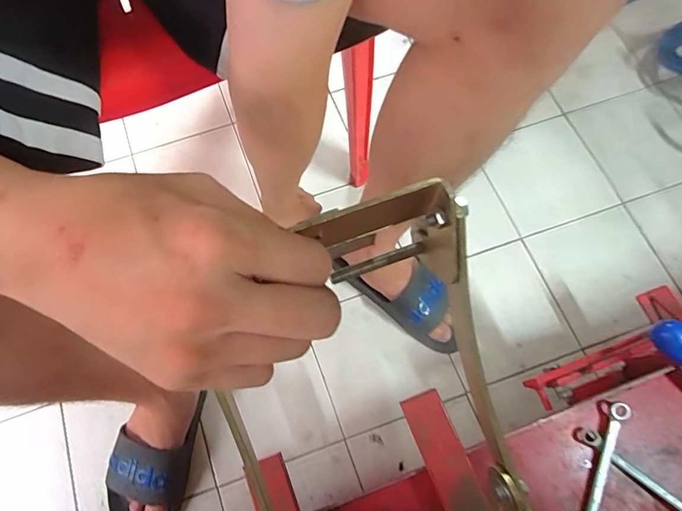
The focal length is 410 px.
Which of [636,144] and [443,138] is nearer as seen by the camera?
[443,138]

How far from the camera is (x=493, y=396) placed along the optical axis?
64.6 centimetres

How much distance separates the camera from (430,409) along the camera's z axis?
0.432m

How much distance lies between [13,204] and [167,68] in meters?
0.262

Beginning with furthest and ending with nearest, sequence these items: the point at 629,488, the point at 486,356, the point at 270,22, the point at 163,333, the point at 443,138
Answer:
the point at 486,356, the point at 629,488, the point at 443,138, the point at 270,22, the point at 163,333

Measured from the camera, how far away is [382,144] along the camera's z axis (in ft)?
1.381

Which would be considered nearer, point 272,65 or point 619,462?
point 272,65

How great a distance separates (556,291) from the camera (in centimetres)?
70.8

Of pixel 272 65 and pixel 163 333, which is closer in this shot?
pixel 163 333

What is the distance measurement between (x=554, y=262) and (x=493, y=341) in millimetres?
177

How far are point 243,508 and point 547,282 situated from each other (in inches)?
23.18

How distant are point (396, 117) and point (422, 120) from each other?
0.032 meters

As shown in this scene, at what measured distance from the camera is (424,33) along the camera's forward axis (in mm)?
297

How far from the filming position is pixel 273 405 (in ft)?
2.002

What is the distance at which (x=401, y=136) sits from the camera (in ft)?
1.241

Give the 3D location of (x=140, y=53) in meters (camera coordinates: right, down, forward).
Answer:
(-0.175, -0.175, 0.352)

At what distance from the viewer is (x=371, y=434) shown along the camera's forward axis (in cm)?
61.0

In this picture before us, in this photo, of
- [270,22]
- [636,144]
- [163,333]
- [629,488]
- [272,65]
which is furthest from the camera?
[636,144]

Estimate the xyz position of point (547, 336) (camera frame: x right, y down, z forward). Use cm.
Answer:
(32.4, 13.0, 68.5)

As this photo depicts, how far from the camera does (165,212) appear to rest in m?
0.140

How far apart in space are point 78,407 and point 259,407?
0.921 ft

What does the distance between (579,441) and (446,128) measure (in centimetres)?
36.3

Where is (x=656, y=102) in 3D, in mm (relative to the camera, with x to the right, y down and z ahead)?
(581, -282, 845)
